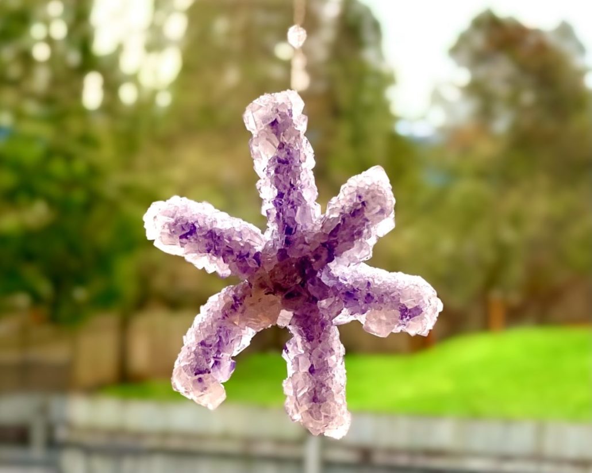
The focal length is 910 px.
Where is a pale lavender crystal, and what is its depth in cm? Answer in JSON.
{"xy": [291, 273], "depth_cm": 24.7}
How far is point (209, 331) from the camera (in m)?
0.248
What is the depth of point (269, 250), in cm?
25.0
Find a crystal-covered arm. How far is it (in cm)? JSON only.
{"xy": [283, 164], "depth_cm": 24.9}
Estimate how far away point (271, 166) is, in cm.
25.0
